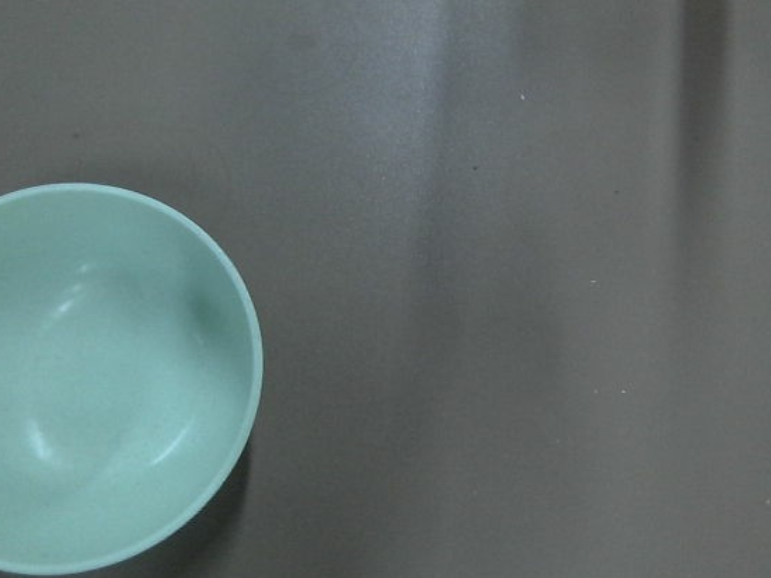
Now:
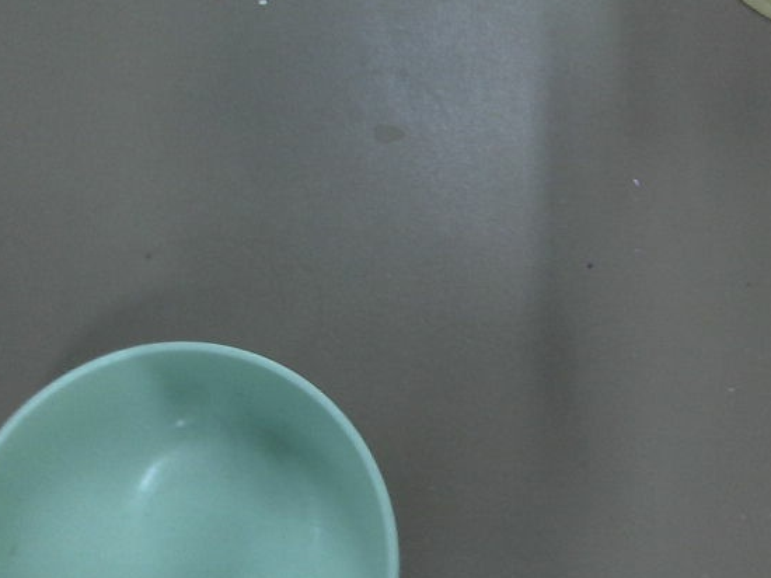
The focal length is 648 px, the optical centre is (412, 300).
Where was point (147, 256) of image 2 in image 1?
[74, 135]
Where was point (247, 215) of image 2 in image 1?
[167, 104]
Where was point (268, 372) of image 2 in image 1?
[161, 215]
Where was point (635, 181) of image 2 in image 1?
[522, 96]
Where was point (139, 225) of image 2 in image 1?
[68, 107]
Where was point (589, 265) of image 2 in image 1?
[474, 167]
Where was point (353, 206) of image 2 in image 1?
[265, 103]
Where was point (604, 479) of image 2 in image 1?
[475, 352]
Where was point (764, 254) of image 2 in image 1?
[633, 167]
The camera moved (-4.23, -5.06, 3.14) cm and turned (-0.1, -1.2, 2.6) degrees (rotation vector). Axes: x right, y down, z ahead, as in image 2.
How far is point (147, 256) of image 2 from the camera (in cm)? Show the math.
Match in image 1: (74, 135)
Lens distortion: small
With the camera's turn undone = (74, 135) rotated by (0.1, 1.2, -2.6) degrees = (84, 151)
Shift in y = 151 − 256 = -105 px
Pixels from centre = 151 − 300 = -149 px
Depth = (focal length × move down − pixels from centre × move ahead) ÷ shift = (648 × (-5.06) − (-149) × 3.14) ÷ (-105) = (-3278.88 − (-467.86)) ÷ (-105) = -2811.02 ÷ (-105) = 26.8 cm
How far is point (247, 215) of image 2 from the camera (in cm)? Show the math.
Match in image 1: (167, 104)
Lens distortion: small
With the camera's turn undone = (167, 104) rotated by (0.1, 1.2, -2.6) degrees = (174, 115)
Shift in y = 115 − 215 = -100 px
Pixels from centre = 115 − 300 = -185 px
Depth = (focal length × move down − pixels from centre × move ahead) ÷ shift = (648 × (-5.06) − (-185) × 3.14) ÷ (-100) = (-3278.88 − (-580.9)) ÷ (-100) = -2697.98 ÷ (-100) = 27.0 cm
